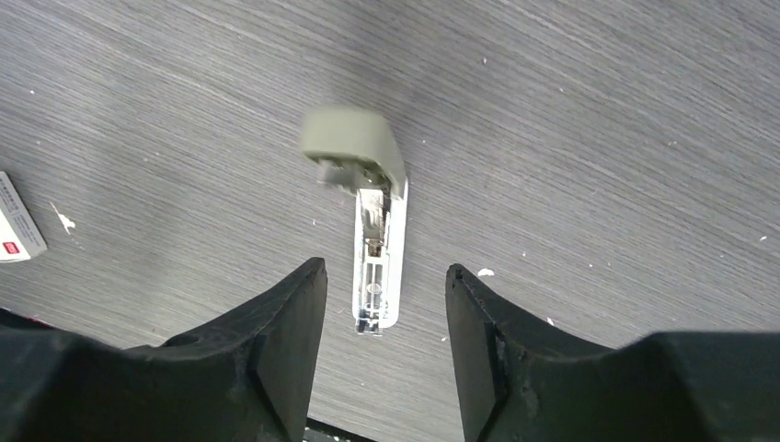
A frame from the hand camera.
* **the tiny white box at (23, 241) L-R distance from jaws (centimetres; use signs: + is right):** -23.4
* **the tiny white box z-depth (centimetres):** 25.3
